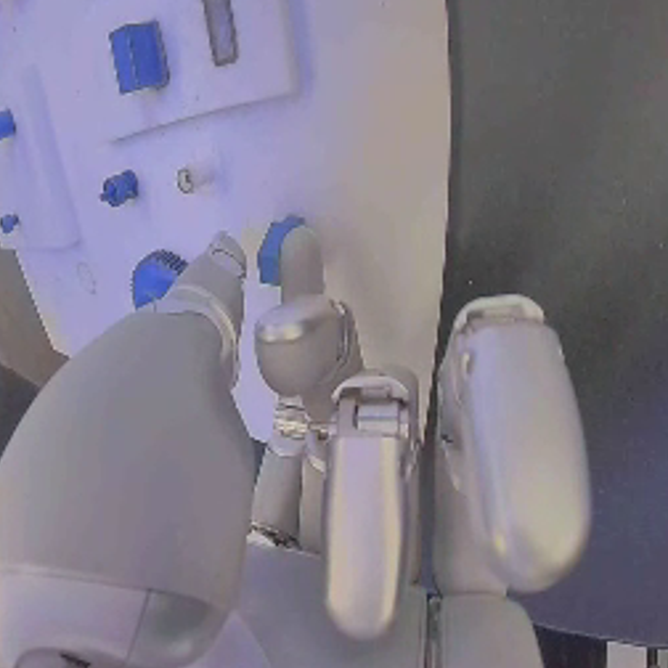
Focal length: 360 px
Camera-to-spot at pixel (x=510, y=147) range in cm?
11.0
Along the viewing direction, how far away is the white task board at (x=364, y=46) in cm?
10.7
